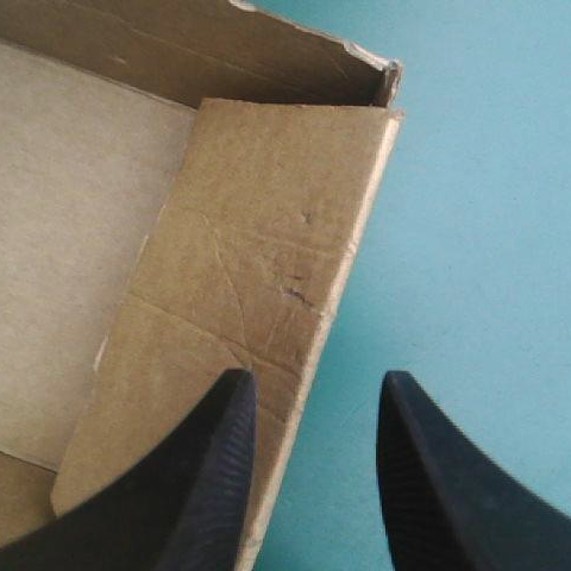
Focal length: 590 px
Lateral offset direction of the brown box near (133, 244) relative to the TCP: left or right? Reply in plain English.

Should be left.

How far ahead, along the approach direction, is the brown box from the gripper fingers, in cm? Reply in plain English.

15 cm forward.

